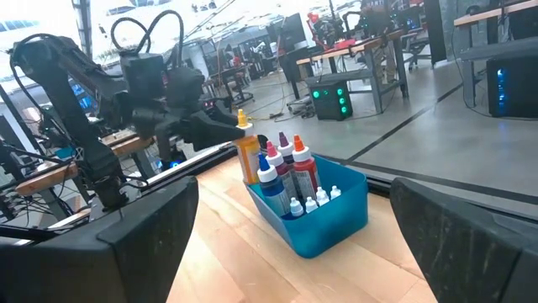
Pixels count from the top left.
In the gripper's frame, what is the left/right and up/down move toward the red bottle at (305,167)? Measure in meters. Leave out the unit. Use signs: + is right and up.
0.040, -0.099
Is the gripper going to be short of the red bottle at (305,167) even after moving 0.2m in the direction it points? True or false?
true
